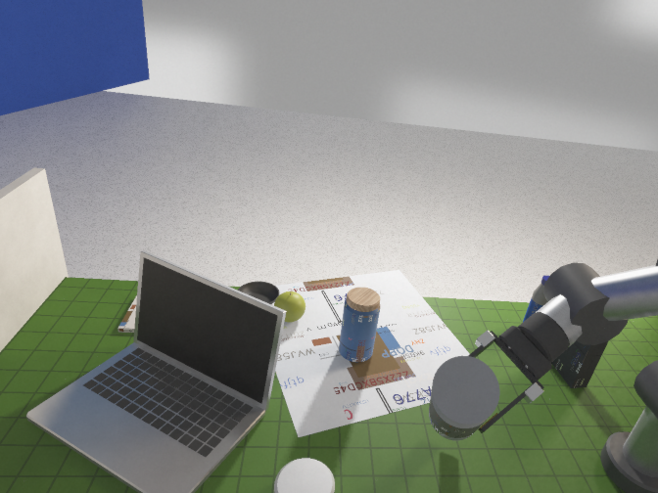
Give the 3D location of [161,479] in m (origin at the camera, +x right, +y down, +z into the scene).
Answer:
(-0.234, 0.329, 0.686)

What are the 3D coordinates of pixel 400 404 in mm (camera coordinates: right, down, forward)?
(132, 288, 846)

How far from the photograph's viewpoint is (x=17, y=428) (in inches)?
29.97

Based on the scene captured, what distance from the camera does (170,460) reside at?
71.4 cm

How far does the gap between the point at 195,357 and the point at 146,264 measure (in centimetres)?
18.6

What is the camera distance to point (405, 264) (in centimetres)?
255.7

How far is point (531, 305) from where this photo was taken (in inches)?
40.49

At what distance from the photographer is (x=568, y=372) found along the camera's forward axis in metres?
0.91

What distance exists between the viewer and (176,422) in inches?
30.38

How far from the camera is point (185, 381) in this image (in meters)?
0.85

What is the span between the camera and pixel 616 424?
2.738 feet

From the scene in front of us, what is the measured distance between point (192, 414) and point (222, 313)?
0.17 m

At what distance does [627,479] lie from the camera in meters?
0.70

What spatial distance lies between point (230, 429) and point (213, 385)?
0.10 meters

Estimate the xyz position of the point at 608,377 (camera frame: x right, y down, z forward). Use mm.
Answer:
(592, 278, 944)
